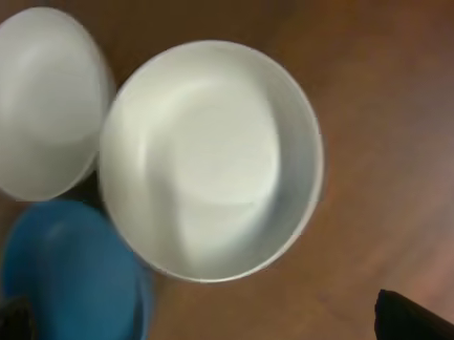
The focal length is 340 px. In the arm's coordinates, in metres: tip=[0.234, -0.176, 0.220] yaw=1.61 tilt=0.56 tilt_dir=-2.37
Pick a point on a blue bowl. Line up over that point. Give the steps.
Blue bowl: pixel (72, 268)
Spot straight below the gripper: (296, 222)
Gap right in the image: about -0.260 m
Gap up in the image: about -0.070 m
Image right, in the arm's axes = (cos(yaw), sin(yaw)) = (cos(1.61), sin(1.61)) = (-0.039, 0.999)
Image up, in the arm's axes = (-sin(yaw), cos(yaw)) = (-0.999, -0.039)
Move = gap right * image right + gap up * image up = -0.260 * (-0.039, 0.999) + (-0.070) * (-0.999, -0.039) = (0.080, -0.257) m
Goal = tip + move = (0.234, -0.176) + (0.080, -0.257) = (0.314, -0.433) m
Length of the move = sqrt(0.080^2 + (-0.257)^2) = 0.269 m
Lined up to begin with (within 0.02 m)? 0.269 >= 0.02, so no
